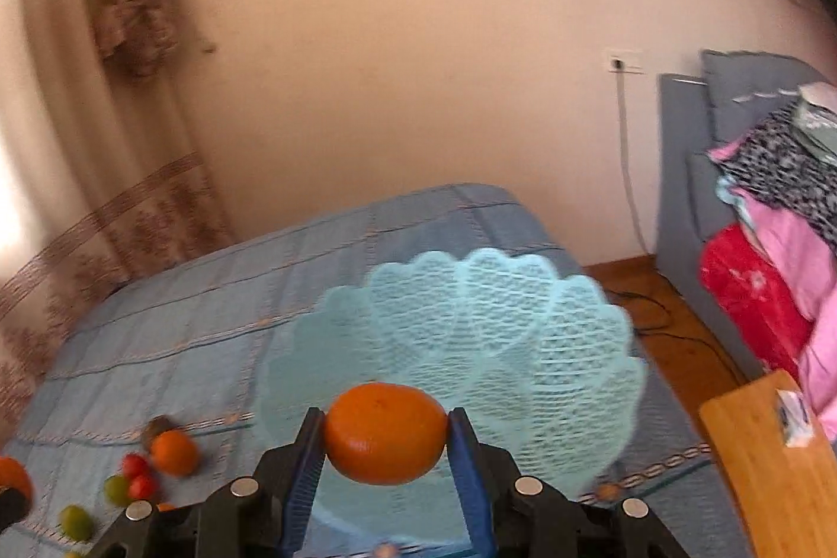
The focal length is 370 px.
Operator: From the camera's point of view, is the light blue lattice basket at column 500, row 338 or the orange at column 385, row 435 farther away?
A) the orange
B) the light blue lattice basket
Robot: B
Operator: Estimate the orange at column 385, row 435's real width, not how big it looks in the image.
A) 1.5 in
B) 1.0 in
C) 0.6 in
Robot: A
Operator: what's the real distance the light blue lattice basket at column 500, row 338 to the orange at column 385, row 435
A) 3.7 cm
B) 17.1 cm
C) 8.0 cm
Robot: B
